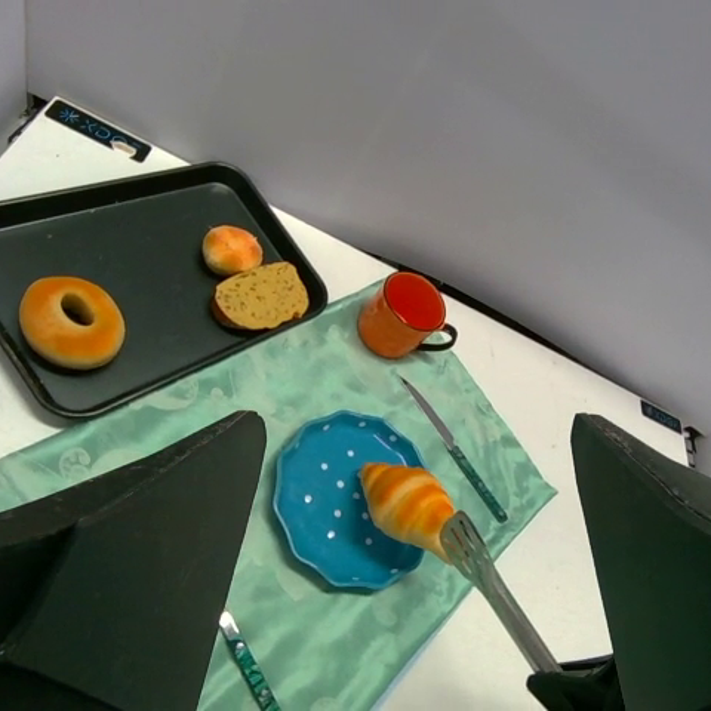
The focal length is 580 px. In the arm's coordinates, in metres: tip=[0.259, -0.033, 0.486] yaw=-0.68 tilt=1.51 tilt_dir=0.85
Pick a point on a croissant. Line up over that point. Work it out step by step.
Croissant: at (409, 504)
Where the gripper would land: (107, 654)
Error right in the picture ≈ 0.219 m
Error up in the picture ≈ 0.145 m
Picture right, in the arm's axes = (cos(yaw), sin(yaw)) = (cos(-0.68), sin(-0.68)) = (0.778, -0.629)
Picture up, in the arm's axes = (-sin(yaw), cos(yaw)) = (0.629, 0.778)
Move = error right * picture right + error up * picture up = 0.219 * (0.778, -0.629) + 0.145 * (0.629, 0.778) = (0.262, -0.025) m
Target = tip + move = (0.259, -0.033) + (0.262, -0.025) = (0.521, -0.058) m
Length of the move = sqrt(0.262^2 + (-0.025)^2) = 0.263 m
Lined up to begin with (within 0.02 m)? 0.263 >= 0.02, so no
